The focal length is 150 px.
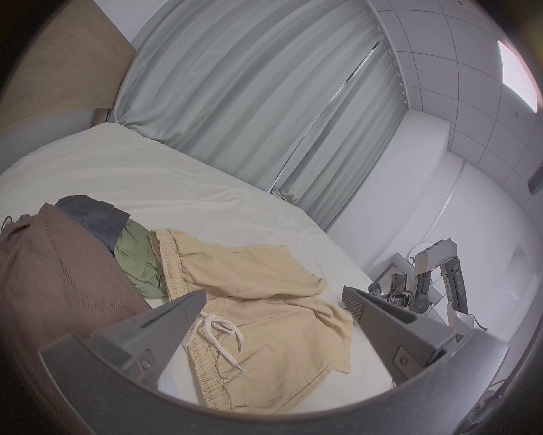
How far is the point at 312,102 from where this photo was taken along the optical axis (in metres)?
1.05

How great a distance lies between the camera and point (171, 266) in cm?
18.7

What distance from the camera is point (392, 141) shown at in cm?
175.1

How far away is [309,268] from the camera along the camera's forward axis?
0.57 meters

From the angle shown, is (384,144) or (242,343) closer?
(242,343)

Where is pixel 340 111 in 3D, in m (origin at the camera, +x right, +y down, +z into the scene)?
(0.690, -1.055, 1.181)

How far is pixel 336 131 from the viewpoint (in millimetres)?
1288

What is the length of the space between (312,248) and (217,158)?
938 mm

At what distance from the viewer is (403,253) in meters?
1.75

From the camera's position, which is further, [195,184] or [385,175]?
[385,175]

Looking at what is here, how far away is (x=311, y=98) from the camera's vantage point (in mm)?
1030

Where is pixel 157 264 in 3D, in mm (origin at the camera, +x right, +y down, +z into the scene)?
(-181, 74, 192)

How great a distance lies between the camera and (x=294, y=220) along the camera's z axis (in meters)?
1.10

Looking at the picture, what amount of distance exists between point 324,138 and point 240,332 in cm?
156.4

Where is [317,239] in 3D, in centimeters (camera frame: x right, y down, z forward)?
(33.3, 15.7, 101.6)

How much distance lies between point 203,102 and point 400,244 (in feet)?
9.52

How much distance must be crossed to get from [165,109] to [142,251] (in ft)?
3.29

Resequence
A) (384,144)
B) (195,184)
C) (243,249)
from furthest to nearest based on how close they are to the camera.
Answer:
(384,144) → (195,184) → (243,249)

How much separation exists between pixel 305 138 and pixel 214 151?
817mm

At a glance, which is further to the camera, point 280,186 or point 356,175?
point 356,175

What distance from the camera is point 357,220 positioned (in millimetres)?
2031

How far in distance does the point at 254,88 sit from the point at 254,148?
464 millimetres

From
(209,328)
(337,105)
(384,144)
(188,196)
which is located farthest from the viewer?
(384,144)
